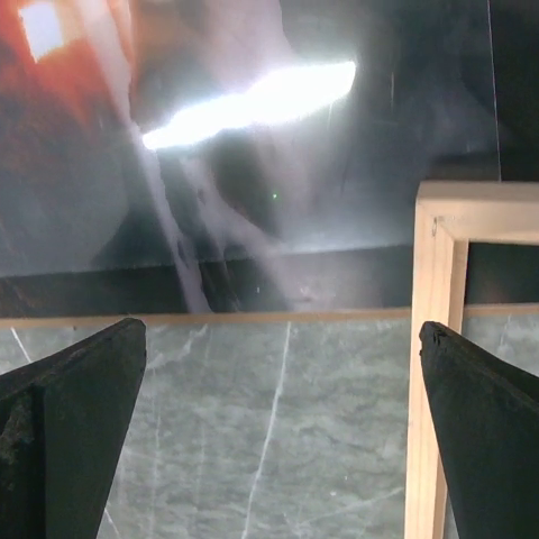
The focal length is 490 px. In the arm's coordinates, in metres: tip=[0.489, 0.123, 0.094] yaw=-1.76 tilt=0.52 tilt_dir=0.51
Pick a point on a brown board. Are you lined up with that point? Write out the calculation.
Brown board: at (137, 156)
Going straight down, the gripper lands at: (348, 234)
Error right in the image ≈ -0.102 m
Error up in the image ≈ 0.027 m
Image right, in the arm's axes = (cos(yaw), sin(yaw)) = (cos(-1.76), sin(-1.76)) = (-0.188, -0.982)
Image up, in the arm's axes = (-sin(yaw), cos(yaw)) = (0.982, -0.188)
Move = error right · image right + error up · image up = -0.102 · (-0.188, -0.982) + 0.027 · (0.982, -0.188) = (0.046, 0.095) m
New position = tip + move = (0.489, 0.123) + (0.046, 0.095) = (0.535, 0.218) m
Distance to move = √(0.046² + 0.095²) = 0.106 m
Lined up (within 0.02 m)? 0.106 ≥ 0.02, so no
